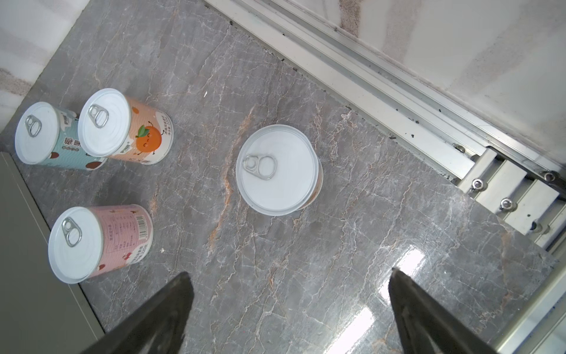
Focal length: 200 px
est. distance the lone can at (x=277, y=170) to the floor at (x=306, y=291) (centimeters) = 13.2
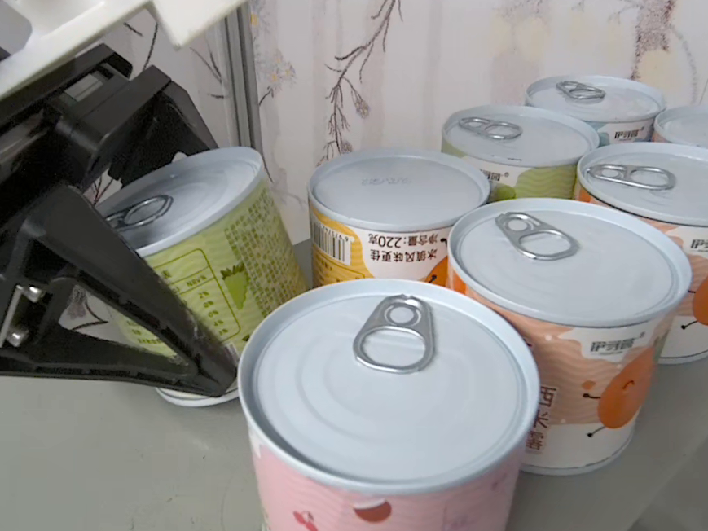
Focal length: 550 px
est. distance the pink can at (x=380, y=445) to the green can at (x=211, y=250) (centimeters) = 8.9
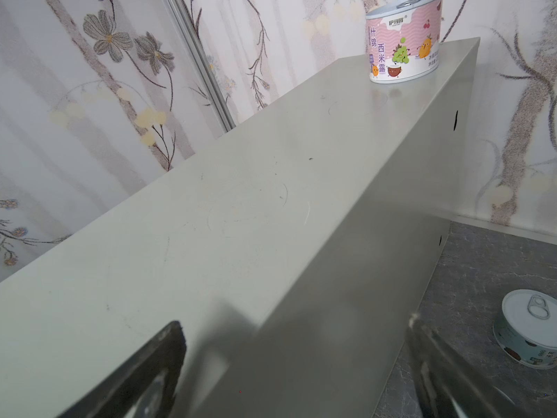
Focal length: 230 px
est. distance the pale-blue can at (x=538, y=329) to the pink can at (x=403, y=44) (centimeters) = 37.2
